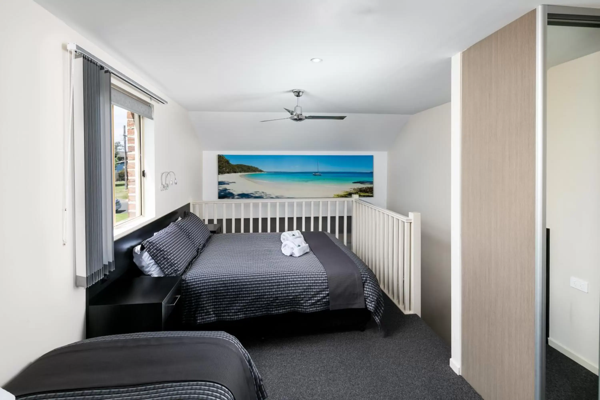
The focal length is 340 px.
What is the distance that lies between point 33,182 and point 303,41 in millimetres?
1648

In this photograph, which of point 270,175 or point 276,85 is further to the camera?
point 270,175

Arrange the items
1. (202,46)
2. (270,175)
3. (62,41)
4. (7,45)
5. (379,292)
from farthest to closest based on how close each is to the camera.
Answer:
1. (270,175)
2. (379,292)
3. (202,46)
4. (62,41)
5. (7,45)

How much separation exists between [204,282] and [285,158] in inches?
135

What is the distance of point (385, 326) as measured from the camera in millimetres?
3045

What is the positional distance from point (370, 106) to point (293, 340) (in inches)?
114

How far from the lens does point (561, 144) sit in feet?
5.46

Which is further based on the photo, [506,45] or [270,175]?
[270,175]

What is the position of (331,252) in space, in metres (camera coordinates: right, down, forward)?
(0.30, 0.51, 3.32)

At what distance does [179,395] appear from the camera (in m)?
1.34

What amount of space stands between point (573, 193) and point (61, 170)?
264 cm

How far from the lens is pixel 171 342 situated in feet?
5.59

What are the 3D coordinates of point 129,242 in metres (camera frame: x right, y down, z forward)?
(-1.37, 0.34, 2.73)

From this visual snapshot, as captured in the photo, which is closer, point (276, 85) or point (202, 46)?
point (202, 46)

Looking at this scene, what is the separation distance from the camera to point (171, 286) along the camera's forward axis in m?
2.41

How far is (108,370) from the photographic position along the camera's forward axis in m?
1.48

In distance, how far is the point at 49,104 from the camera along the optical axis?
5.68 feet

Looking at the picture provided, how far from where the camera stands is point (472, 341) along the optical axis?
7.21 ft

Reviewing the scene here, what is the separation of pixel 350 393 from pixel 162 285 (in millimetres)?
1471

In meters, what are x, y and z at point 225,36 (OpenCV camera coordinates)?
(-0.44, -0.97, 2.03)

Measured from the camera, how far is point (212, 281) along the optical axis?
2.66 m

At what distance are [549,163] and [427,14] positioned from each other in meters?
0.96

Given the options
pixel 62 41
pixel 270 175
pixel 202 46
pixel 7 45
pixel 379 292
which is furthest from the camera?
pixel 270 175
